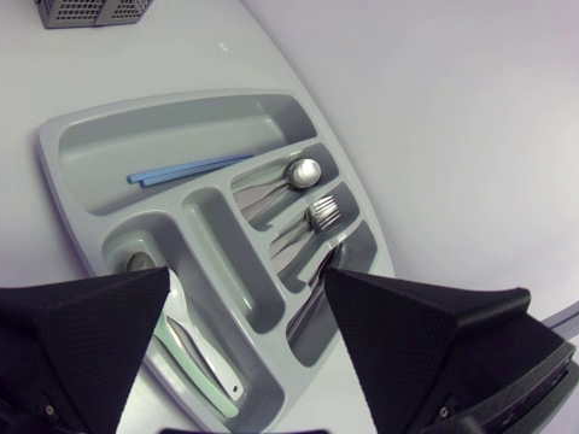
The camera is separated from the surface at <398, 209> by 66 cm.
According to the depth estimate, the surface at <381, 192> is 67 cm from the camera.
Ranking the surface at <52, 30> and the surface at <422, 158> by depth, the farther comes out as the surface at <422, 158>.
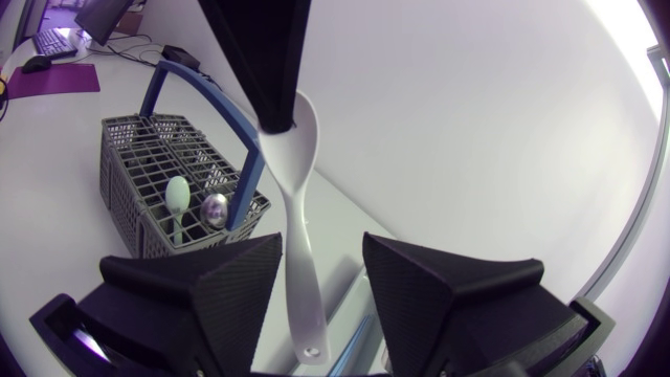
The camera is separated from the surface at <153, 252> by 18 cm.
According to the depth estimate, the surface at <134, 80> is 54 cm from the camera.
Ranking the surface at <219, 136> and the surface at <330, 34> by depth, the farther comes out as the surface at <330, 34>.
